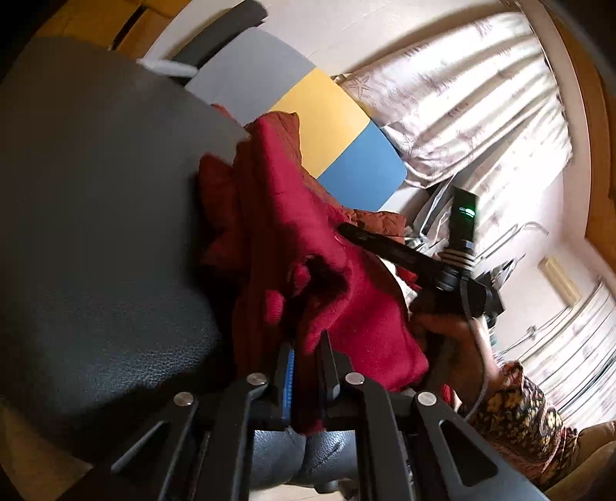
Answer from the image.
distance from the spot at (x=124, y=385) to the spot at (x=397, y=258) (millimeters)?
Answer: 204 mm
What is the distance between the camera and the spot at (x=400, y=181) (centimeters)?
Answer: 116.6 cm
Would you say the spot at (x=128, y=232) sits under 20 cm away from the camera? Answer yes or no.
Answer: Yes
